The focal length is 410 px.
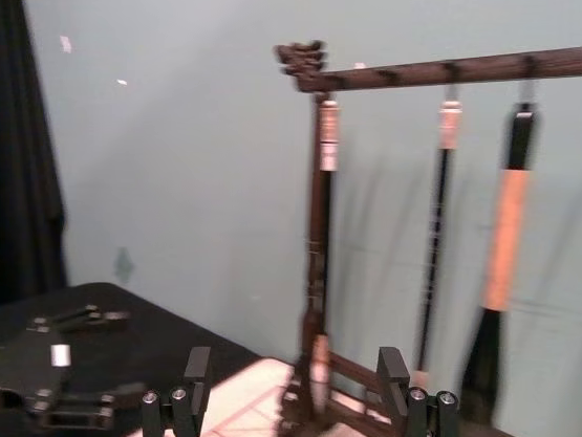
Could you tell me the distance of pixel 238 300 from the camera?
0.60 metres

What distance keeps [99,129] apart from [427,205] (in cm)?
69.3

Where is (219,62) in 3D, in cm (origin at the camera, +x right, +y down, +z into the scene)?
(-9.7, -21.2, 56.1)

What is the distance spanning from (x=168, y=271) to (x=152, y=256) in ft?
0.18

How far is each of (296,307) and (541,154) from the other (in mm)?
321

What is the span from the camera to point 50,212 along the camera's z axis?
89.3 cm

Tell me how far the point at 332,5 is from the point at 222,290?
0.41 m

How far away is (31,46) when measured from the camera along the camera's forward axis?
90.1 centimetres

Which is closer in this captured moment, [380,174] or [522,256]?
[522,256]

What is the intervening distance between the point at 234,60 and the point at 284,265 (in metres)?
0.28

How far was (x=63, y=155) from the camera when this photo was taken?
3.170 feet

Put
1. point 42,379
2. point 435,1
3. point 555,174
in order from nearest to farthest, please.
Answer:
point 42,379, point 555,174, point 435,1

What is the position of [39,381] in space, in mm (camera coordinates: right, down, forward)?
(-174, 113, 274)

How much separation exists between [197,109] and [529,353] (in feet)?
1.66

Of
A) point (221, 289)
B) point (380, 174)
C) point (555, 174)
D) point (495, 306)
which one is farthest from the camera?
point (221, 289)

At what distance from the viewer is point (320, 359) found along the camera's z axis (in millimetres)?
366

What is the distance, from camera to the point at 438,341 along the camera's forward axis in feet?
1.34

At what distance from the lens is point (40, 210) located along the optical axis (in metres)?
0.87

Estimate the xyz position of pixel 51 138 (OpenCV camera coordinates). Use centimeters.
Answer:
(-58.2, -19.4, 98.3)

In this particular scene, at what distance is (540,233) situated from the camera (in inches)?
13.32

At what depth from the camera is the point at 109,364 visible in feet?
1.70

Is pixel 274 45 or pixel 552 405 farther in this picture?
pixel 274 45

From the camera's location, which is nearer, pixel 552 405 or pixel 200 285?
pixel 552 405
